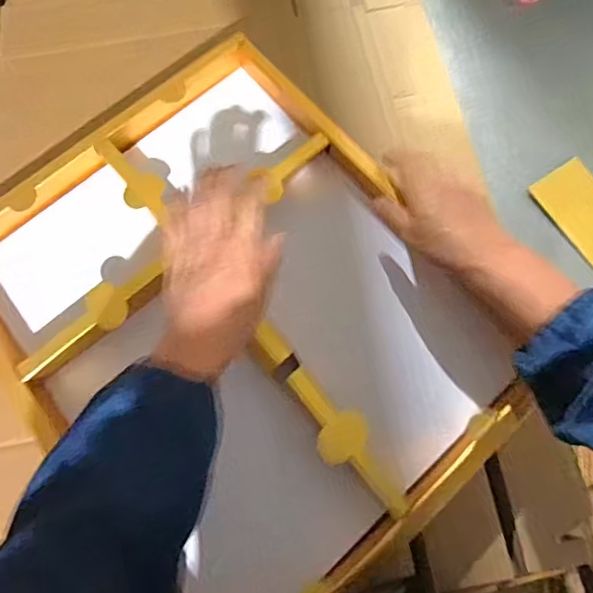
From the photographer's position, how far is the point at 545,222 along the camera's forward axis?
691 mm

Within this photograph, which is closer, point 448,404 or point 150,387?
point 150,387

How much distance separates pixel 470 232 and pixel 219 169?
207mm

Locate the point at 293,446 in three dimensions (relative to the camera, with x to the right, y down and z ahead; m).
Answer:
(-0.005, 0.139, 0.547)

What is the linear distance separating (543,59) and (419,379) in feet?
1.74

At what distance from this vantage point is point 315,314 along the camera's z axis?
1.647 feet

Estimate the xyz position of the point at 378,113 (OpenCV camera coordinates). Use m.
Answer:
(0.098, -0.219, 0.607)

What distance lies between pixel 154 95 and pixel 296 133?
0.507ft

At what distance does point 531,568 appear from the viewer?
534 millimetres

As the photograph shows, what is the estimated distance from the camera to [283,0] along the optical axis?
633mm

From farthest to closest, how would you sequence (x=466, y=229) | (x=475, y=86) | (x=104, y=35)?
1. (x=475, y=86)
2. (x=104, y=35)
3. (x=466, y=229)

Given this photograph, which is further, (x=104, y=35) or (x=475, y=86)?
(x=475, y=86)

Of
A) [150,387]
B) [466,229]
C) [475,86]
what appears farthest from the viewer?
[475,86]

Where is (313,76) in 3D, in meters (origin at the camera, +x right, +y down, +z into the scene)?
(0.022, -0.274, 0.622)

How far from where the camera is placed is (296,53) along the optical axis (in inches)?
24.71

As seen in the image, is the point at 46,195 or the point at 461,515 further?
the point at 461,515

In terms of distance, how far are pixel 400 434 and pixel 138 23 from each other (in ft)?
1.94

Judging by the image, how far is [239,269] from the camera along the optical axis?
384mm

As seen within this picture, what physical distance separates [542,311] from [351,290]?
6.67 inches

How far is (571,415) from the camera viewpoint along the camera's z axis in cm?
37.9

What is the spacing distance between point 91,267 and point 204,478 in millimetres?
262

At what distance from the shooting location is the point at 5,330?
0.49 meters

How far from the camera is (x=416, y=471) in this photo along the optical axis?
19.14 inches
